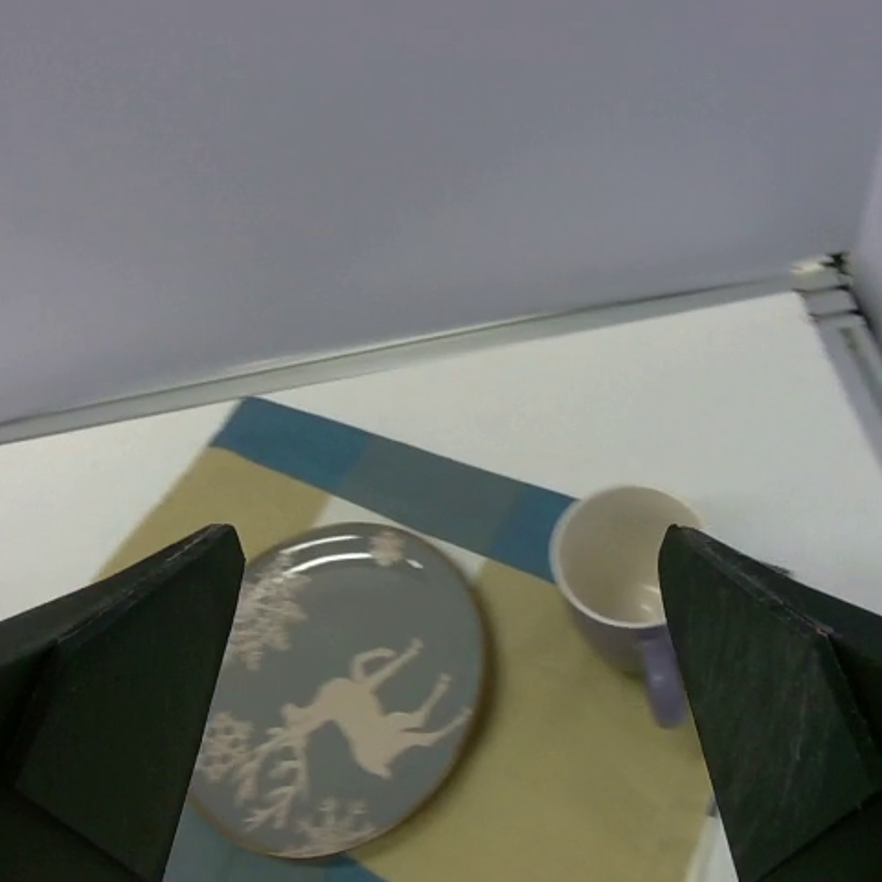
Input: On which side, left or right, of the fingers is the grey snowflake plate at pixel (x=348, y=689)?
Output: left
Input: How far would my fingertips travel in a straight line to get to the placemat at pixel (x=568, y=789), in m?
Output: 0.309
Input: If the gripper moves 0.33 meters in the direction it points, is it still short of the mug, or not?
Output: nope
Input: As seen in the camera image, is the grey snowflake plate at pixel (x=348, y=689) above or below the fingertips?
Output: below
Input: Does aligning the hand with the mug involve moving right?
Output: yep
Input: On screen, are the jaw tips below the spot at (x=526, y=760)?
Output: nope
